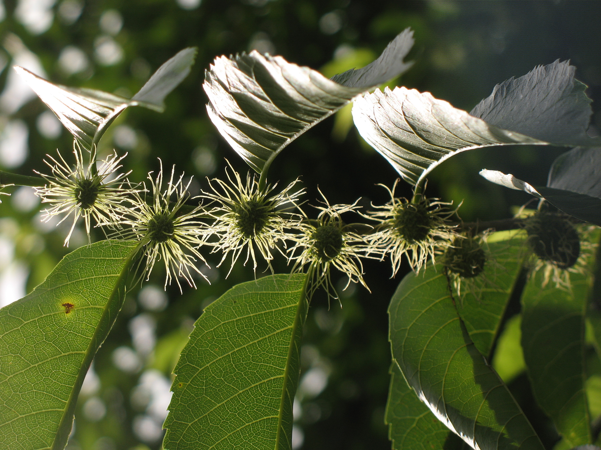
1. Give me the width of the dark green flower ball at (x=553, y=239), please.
0.3 in
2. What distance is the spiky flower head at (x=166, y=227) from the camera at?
3.3 in
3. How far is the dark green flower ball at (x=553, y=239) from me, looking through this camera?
3.8 in
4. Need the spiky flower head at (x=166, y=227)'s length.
0.7 in
